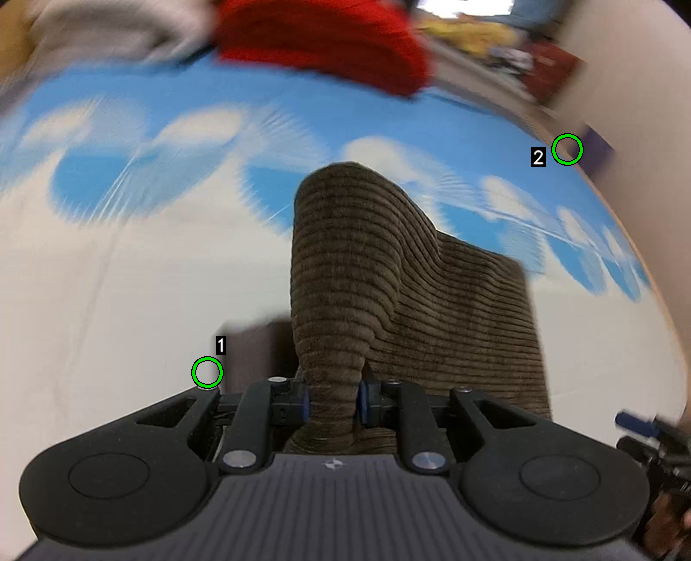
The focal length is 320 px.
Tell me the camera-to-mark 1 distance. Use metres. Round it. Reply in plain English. 0.25m from the camera.
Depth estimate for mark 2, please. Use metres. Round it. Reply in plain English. Estimated at 1.12m.
